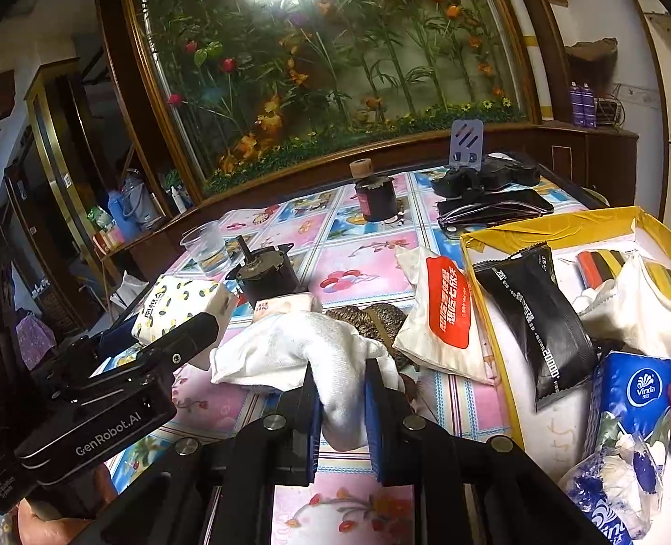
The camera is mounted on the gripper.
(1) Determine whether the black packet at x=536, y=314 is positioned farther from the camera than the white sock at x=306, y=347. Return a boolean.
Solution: True
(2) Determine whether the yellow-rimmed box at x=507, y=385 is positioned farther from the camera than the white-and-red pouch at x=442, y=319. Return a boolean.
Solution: False
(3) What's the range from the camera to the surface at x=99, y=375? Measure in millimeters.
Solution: From the lens, the surface at x=99, y=375 is about 96 millimeters away.
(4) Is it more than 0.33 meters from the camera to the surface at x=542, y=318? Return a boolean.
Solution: False
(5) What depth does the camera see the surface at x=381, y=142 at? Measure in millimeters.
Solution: The estimated depth of the surface at x=381, y=142 from the camera is 1232 millimeters.
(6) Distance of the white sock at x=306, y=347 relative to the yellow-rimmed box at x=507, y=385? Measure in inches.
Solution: Straight-line distance, the yellow-rimmed box at x=507, y=385 to the white sock at x=306, y=347: 4.0 inches.
